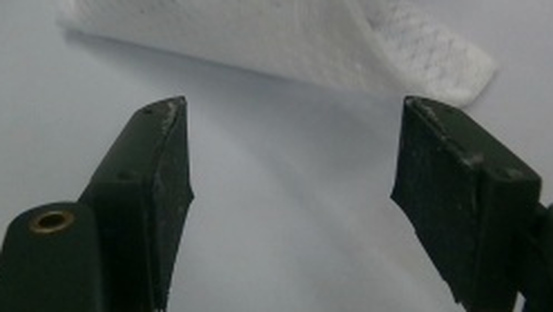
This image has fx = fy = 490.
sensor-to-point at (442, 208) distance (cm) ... 8.6
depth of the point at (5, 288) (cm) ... 5.8
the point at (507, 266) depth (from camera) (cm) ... 7.6
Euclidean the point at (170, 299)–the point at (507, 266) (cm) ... 11.7
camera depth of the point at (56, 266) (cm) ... 6.2
